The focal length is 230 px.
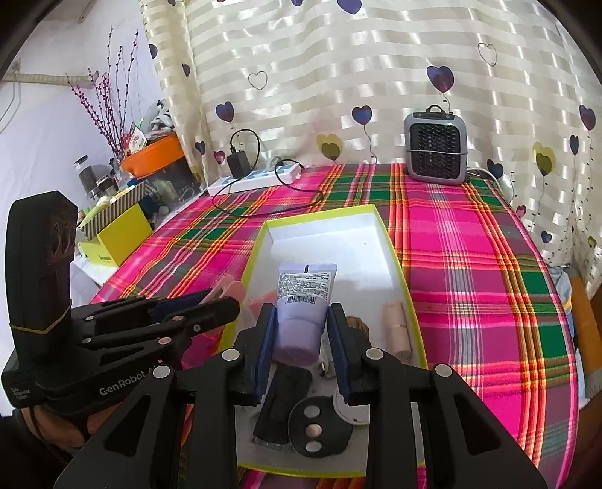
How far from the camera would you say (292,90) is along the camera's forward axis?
0.45 meters

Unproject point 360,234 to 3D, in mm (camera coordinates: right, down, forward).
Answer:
(80, -24, 294)

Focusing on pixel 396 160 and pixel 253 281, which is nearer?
pixel 253 281

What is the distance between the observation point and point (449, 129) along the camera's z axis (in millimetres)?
285

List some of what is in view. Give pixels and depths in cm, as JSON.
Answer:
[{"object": "beige roll", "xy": [396, 331], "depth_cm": 16.1}, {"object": "white printed label", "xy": [304, 285], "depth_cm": 12.8}]

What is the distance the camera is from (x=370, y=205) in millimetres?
285

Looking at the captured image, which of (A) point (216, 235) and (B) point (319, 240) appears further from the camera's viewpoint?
(A) point (216, 235)

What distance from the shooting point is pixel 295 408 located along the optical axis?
4.78 inches

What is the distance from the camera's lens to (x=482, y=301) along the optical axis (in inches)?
6.56

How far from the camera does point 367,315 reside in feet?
0.65

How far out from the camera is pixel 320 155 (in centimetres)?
53.9

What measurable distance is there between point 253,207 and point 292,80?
317mm

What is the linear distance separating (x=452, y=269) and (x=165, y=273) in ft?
1.34

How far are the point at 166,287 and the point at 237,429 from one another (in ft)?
0.81

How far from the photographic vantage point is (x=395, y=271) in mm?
204

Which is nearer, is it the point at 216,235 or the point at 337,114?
the point at 216,235

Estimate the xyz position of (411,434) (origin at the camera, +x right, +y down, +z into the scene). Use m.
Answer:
(0.029, 0.047, 0.041)

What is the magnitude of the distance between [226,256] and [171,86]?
20.21 inches
